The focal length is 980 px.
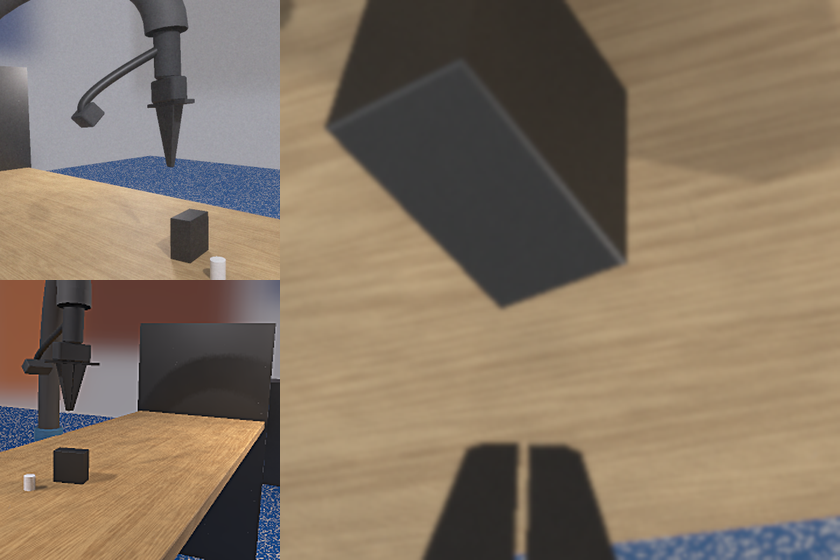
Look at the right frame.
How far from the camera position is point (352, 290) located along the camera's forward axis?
32.6 cm

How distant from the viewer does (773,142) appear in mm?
271

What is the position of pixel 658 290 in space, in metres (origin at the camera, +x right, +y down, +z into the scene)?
(0.032, 0.003, 0.319)

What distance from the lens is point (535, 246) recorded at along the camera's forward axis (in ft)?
0.70

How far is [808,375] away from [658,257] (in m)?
0.08

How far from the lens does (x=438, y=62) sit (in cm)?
18.2

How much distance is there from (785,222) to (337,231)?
137 millimetres

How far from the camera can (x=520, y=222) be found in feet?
0.68

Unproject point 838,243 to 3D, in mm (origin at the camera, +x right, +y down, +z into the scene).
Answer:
(84, -11, 299)

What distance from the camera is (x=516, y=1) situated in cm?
21.1

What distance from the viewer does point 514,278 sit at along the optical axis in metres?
0.22

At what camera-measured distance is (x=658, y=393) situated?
1.185ft

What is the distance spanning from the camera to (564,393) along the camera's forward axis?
0.36 m

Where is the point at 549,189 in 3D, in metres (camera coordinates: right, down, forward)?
(-0.002, -0.018, 0.200)
